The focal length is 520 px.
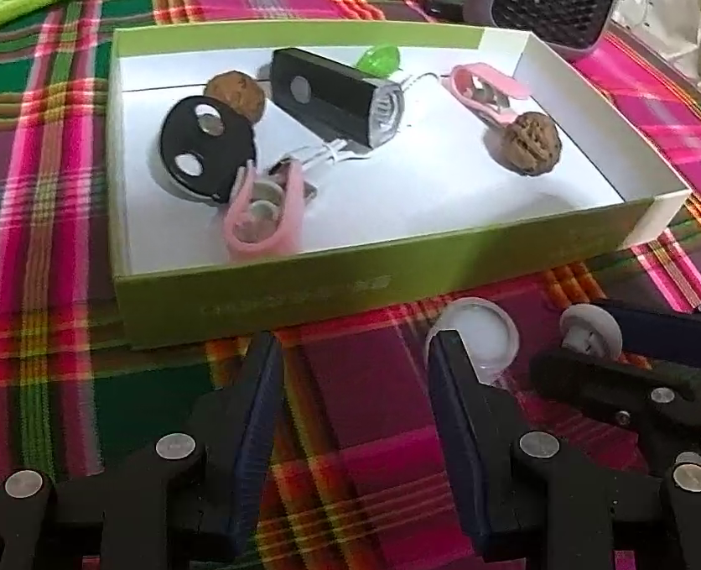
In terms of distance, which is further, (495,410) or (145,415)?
(145,415)

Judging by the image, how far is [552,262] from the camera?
0.645ft

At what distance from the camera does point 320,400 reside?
15.2cm

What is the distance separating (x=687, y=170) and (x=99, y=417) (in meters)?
0.350

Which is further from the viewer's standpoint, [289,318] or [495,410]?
[289,318]

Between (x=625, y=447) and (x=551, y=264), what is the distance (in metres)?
0.079

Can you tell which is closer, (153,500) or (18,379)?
(153,500)

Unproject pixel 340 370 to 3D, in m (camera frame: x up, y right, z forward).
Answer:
(-0.027, -0.003, 0.160)

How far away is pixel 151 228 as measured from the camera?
0.575ft

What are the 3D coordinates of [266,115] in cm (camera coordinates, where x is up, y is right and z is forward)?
(7.8, -3.9, 22.8)

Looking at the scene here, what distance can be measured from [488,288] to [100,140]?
6.78 inches

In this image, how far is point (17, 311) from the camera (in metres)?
0.146

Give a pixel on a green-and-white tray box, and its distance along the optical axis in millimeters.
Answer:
(355,287), 157 millimeters

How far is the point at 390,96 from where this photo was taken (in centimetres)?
19.8

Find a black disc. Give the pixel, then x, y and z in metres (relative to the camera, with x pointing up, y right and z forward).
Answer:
(209,149), at (0.049, -0.052, 0.180)

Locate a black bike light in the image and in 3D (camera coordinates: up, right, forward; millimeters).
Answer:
[334, 96], at (77, -6, 201)

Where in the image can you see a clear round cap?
(475, 333)

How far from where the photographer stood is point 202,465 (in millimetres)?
79

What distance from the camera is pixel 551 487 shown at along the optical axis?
0.071 m

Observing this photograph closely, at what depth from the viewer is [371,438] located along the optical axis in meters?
0.148

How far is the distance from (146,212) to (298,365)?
8.0cm
